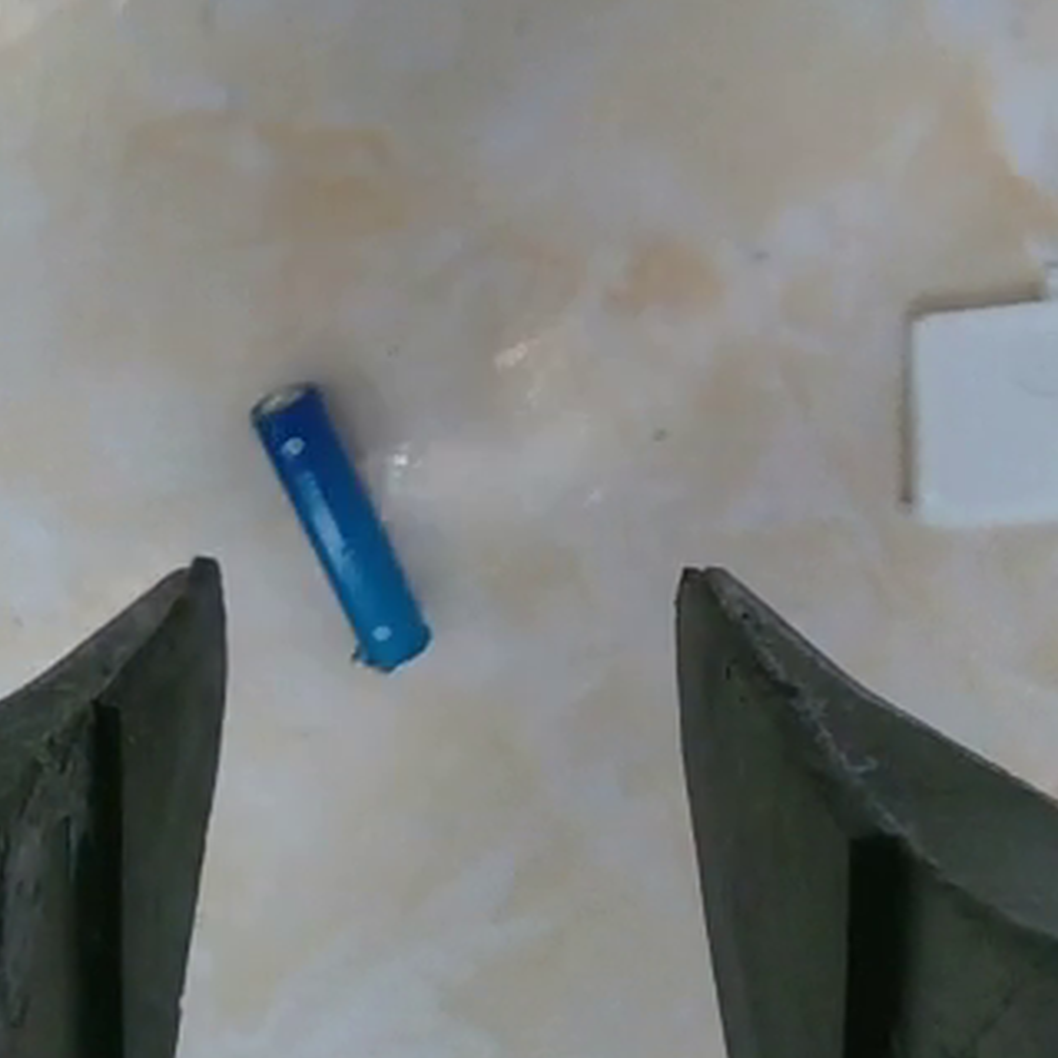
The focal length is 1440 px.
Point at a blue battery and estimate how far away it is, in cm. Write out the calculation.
Pixel: (296, 429)
Edge pixels: (280, 389), (401, 662)
Apparent size = √((401 - 280)² + (662 - 389)²) = 299 px
Actual size ≈ 4.4 cm
Depth = focal length × actual size / apparent size = 1440 × 4.4 / 299 = 21.2 cm
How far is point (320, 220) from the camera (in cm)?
19.7
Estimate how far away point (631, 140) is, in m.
0.200
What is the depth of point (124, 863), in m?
0.101
